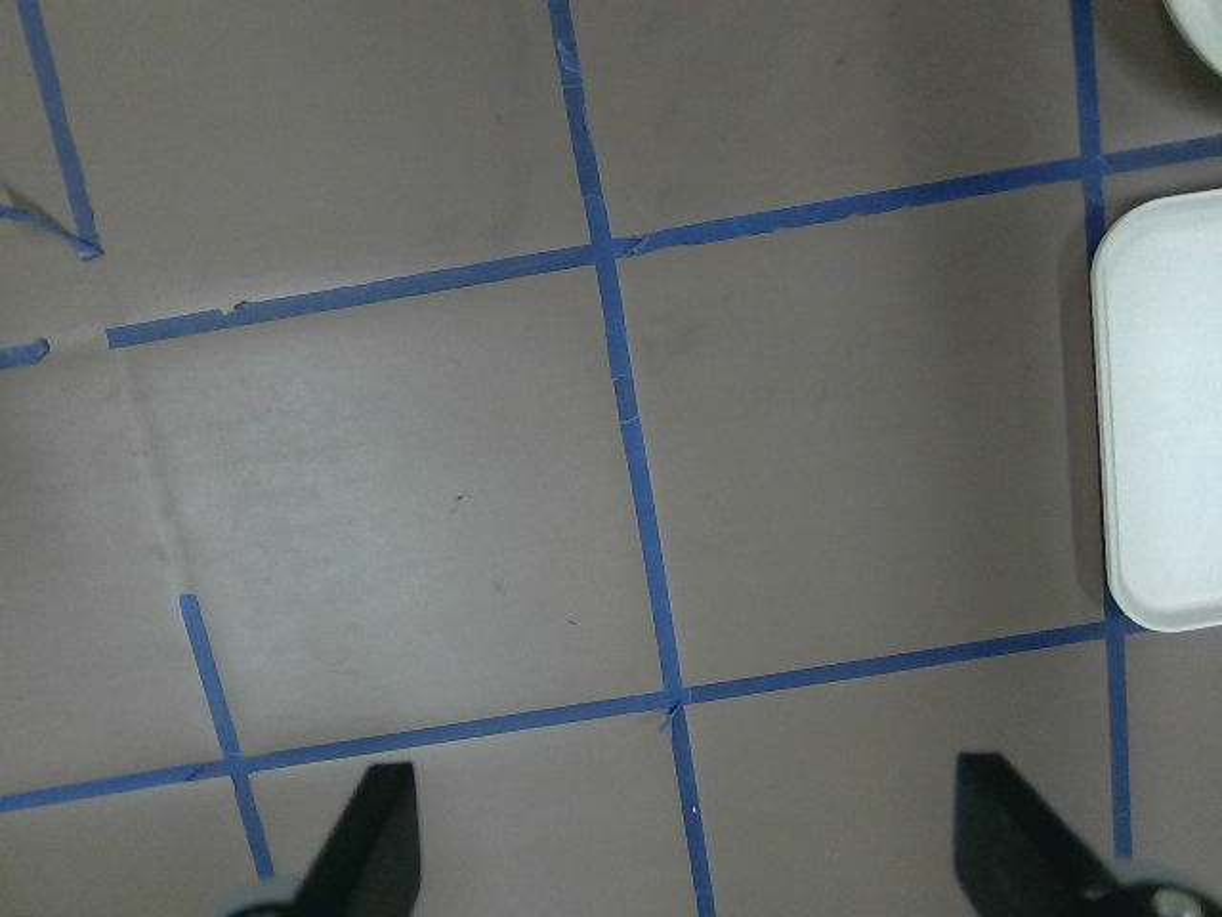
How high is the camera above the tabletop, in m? 0.444
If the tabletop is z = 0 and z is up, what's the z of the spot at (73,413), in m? 0.000
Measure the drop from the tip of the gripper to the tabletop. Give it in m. 0.300
